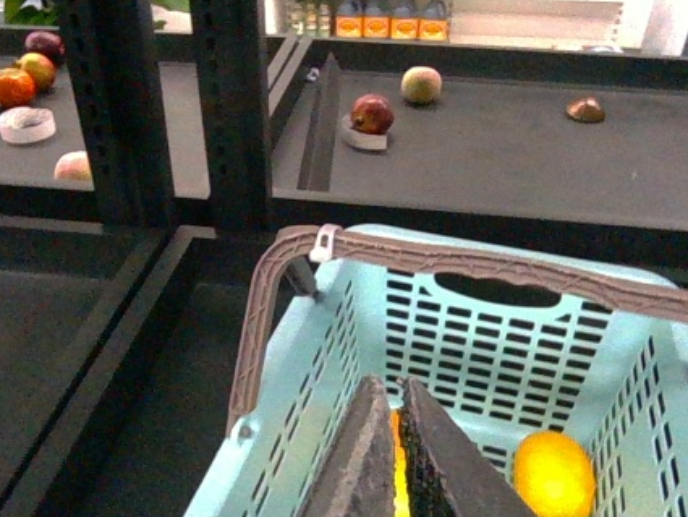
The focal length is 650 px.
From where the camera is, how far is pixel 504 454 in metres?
0.600

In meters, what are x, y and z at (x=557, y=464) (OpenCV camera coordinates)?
(0.173, 0.167, 0.527)

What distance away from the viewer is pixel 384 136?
1.173m

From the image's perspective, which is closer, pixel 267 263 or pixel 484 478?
pixel 484 478

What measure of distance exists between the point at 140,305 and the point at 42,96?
88.1 centimetres

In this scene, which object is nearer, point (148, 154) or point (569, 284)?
point (569, 284)

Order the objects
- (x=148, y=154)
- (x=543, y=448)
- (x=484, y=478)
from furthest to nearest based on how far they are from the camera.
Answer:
(x=148, y=154) > (x=543, y=448) > (x=484, y=478)

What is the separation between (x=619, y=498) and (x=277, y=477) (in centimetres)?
25.7

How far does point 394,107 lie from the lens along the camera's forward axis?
4.492 feet

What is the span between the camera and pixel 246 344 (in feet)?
1.227

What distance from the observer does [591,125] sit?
1.294m

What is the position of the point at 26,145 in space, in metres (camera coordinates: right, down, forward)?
(-0.578, -0.206, 1.155)

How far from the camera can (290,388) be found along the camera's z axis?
0.435 metres

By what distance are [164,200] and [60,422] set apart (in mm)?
344

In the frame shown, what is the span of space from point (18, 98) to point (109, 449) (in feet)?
3.162

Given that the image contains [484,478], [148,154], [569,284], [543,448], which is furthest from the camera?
[148,154]

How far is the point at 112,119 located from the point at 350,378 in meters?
0.411

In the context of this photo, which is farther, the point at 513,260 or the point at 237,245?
the point at 237,245

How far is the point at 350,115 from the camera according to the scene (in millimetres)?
1225

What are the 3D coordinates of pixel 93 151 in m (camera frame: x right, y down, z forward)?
(-0.298, -0.127, 0.758)

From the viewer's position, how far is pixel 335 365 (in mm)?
532

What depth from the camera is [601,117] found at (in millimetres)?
1313

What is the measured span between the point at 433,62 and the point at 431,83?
0.182 metres
